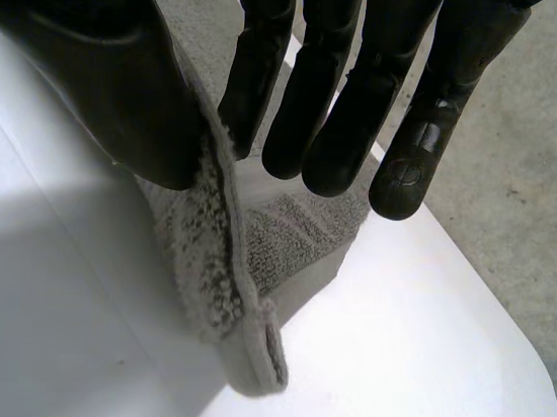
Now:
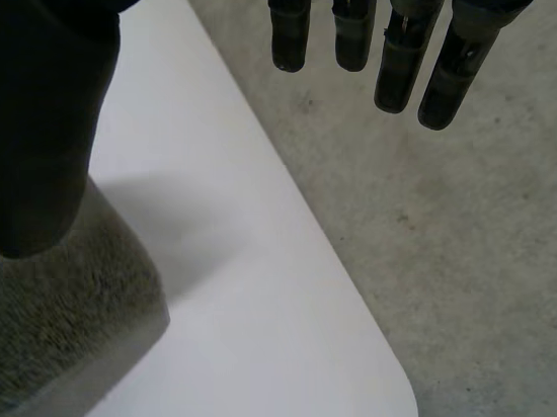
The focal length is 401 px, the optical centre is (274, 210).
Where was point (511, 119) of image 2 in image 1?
out of view
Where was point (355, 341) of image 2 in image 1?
[483, 309]
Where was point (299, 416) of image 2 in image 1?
[460, 362]
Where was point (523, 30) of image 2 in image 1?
out of view
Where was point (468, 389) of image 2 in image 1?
out of view
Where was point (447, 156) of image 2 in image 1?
[553, 127]
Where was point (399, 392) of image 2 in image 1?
[530, 359]
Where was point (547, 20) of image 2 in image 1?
out of view
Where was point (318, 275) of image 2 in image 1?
[440, 251]
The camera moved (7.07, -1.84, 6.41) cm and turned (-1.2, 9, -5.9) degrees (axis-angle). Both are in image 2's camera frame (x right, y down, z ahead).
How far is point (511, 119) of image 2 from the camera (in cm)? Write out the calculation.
Match in image 1: out of view, so can't triangulate
Depth by eye: about 47.0 cm
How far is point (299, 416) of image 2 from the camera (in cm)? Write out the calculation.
Match in image 1: (460, 362)
Lens distortion: small
Without the rotation = (460, 362) rotated by (1.2, -9, 5.9) degrees = (372, 359)
Shift in x = 372 - 299 = 73 px
Pixels from centre = 372 - 274 = 98 px
Depth = (focal length * move right - pixels from centre * move ahead) / shift = (401 * 7.07 - 98 * 6.41) / 73 = (2835.07 - 628.18) / 73 = 2206.89 / 73 = 30.2 cm
